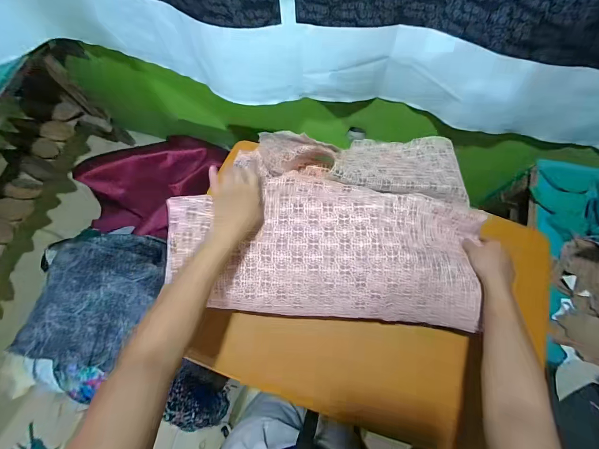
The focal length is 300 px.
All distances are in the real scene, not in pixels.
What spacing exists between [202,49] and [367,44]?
40.2 cm

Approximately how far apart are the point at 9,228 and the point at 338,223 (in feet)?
4.647

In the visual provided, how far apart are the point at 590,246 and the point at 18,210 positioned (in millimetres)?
1889

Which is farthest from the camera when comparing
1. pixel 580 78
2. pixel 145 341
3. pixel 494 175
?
pixel 494 175

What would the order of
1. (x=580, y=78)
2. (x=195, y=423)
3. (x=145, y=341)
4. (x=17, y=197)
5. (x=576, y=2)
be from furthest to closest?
(x=17, y=197)
(x=195, y=423)
(x=580, y=78)
(x=576, y=2)
(x=145, y=341)

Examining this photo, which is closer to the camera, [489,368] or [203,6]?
[489,368]

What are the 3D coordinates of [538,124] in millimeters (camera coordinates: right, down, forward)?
(670, -280, 814)

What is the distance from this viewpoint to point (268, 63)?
0.713 meters

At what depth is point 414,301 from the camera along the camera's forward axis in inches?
19.32

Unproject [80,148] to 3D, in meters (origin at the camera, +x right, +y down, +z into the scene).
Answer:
(-1.022, -0.357, 1.444)

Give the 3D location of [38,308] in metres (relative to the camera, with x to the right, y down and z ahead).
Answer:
(-0.636, 0.206, 0.766)

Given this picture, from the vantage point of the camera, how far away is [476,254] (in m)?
0.525

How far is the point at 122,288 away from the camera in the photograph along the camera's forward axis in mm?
750

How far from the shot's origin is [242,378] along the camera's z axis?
2.597ft

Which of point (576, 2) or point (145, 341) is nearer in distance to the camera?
point (145, 341)

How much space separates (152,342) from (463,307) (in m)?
0.469

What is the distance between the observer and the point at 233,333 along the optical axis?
827 millimetres

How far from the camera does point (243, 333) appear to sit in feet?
2.726

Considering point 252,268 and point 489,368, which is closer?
point 489,368

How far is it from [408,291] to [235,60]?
65.0 centimetres

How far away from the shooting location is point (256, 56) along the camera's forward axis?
2.304 ft

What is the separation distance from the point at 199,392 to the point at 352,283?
2.219 ft

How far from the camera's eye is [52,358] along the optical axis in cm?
72.2
